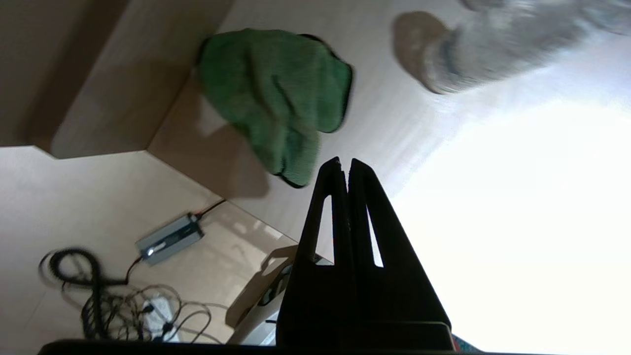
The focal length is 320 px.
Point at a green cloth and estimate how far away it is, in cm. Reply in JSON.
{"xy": [274, 77], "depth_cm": 27.7}
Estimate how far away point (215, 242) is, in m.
1.169
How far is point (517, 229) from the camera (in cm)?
41.9
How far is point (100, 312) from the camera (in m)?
1.191
